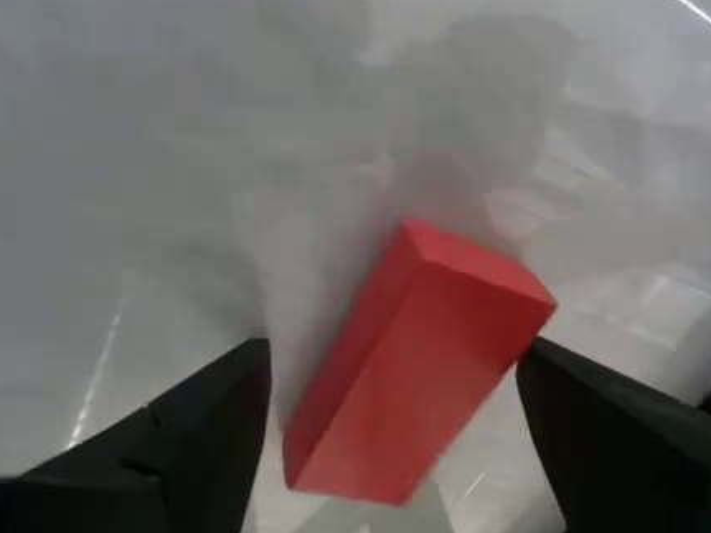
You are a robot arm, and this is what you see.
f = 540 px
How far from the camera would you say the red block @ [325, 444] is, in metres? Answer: 0.110 m.
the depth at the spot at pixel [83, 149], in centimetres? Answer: Looks like 9.1 cm.
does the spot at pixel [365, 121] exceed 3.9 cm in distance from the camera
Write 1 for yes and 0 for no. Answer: 1
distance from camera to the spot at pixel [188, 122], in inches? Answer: Maybe 3.6 in.
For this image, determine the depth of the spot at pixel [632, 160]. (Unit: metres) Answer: I'd estimate 0.105 m.
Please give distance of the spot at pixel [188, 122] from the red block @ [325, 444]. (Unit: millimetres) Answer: Straight line: 67 mm.
